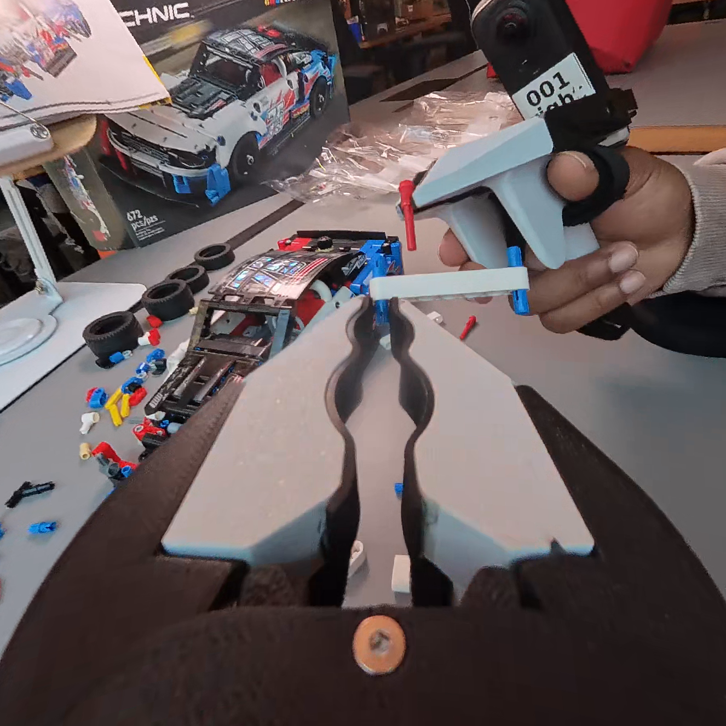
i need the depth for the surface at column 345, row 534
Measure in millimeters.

75

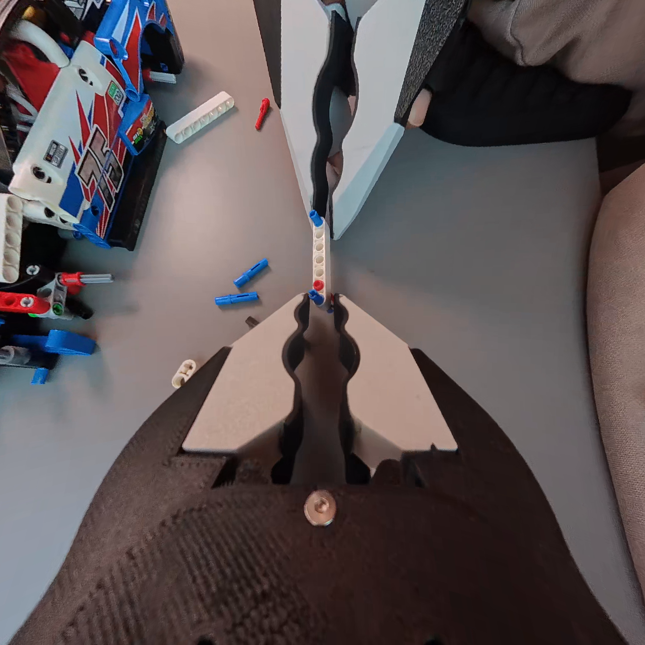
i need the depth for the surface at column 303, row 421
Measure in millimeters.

141

